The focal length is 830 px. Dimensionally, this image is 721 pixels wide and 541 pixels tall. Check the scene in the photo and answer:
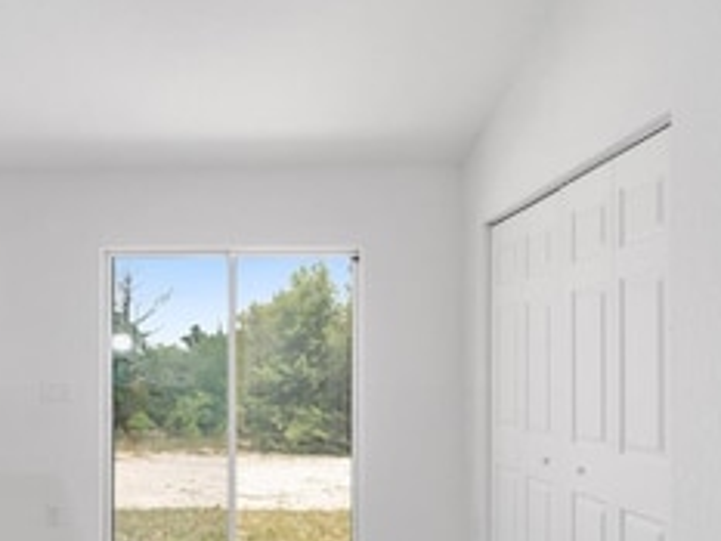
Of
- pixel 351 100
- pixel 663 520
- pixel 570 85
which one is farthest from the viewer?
pixel 351 100

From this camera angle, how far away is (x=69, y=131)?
431 cm

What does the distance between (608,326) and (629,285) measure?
0.20 metres

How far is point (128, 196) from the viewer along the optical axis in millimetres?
4834

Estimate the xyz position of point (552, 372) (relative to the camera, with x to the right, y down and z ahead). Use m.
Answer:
(0.78, 0.46, 3.73)

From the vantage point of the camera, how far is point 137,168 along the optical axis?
15.9 ft

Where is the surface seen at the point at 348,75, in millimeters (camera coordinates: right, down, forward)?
(-98, -867, 4034)

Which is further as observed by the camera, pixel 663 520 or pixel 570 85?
pixel 570 85

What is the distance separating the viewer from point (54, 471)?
4.53 meters

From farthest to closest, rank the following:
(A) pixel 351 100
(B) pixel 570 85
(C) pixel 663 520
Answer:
1. (A) pixel 351 100
2. (B) pixel 570 85
3. (C) pixel 663 520

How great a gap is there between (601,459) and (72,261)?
308 centimetres

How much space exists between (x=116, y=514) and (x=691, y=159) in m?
3.56

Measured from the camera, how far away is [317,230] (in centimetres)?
497

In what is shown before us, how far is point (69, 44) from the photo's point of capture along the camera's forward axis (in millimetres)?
3611

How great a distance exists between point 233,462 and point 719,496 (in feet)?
9.75

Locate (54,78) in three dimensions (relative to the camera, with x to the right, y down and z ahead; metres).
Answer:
(-1.45, -0.89, 3.83)

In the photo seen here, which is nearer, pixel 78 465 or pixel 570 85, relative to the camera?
pixel 570 85

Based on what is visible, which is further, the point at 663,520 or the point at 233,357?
the point at 233,357

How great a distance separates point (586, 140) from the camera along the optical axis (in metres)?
3.38

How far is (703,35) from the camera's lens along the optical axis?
2.65m

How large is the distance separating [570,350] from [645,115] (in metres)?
1.01

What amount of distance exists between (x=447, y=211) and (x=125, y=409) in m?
2.21

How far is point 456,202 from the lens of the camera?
16.7 feet
